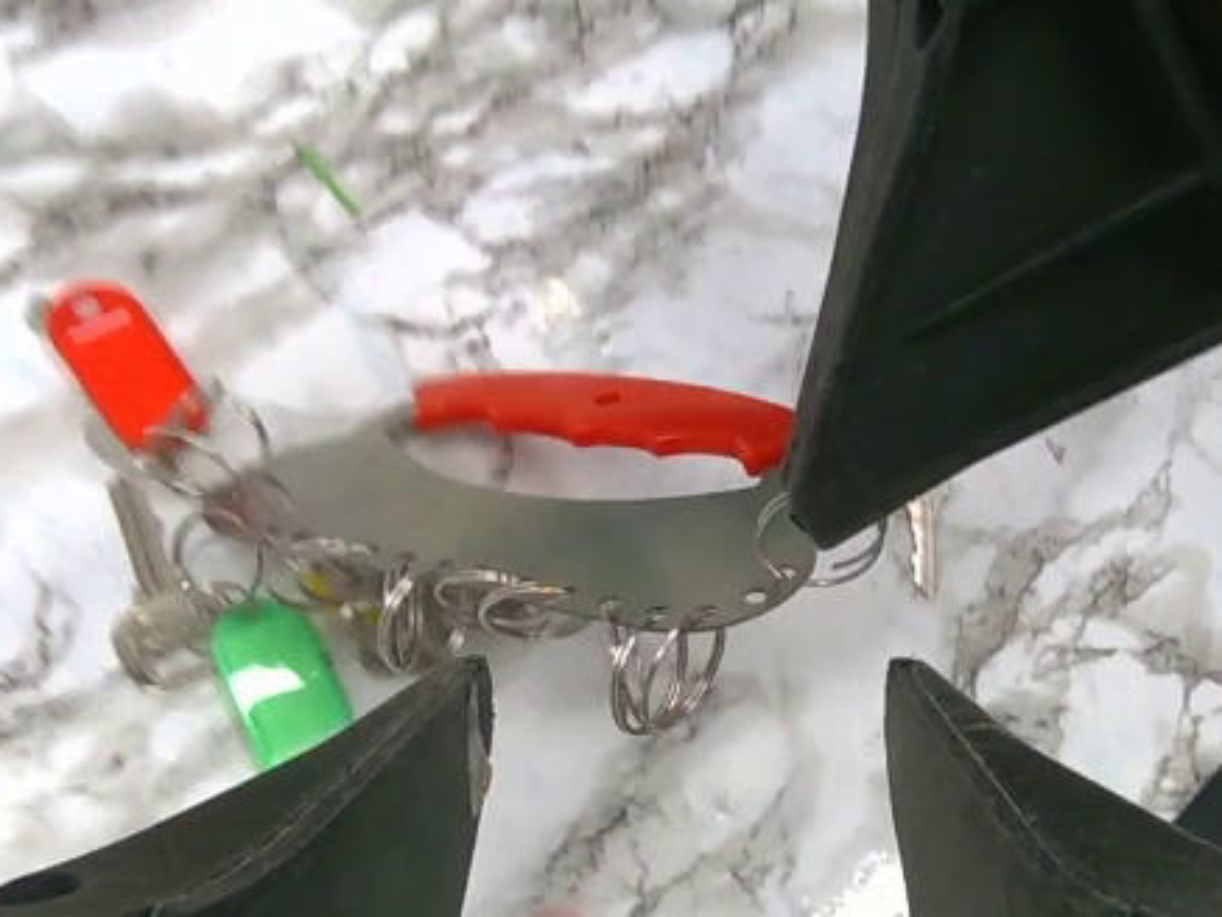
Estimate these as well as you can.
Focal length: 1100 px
Q: What is the true 3D distance from the red-tagged key seen at (138, 381) to the green tag seen at (286, 691) (inches)? Use a full sentence.
A: As the crow flies, the red-tagged key seen at (138, 381) to the green tag seen at (286, 691) is 3.2 inches.
Q: Give me the width of the red-tagged key seen at (138, 381), please. Use inches. Use a full sentence.
A: The width across the red-tagged key seen at (138, 381) works out to 0.8 inches.
Q: How far from the camera would you say the red-tagged key seen at (138, 381) is (inches)? Use a full sentence.
A: From the look of it, the red-tagged key seen at (138, 381) is 10.1 inches from the camera.
